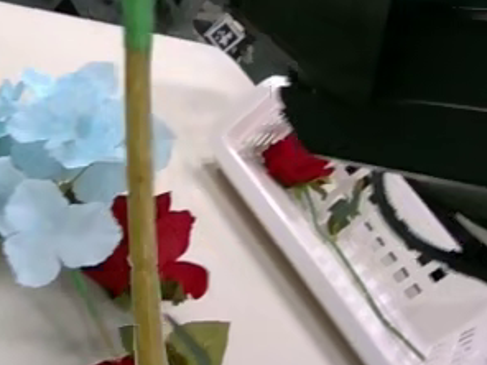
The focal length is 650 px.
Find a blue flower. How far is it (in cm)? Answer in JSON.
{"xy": [41, 229], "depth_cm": 34.1}
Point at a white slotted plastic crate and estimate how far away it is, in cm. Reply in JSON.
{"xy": [463, 339], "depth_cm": 75.1}
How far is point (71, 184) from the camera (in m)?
0.35
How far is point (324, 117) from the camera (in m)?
0.18
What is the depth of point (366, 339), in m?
0.63
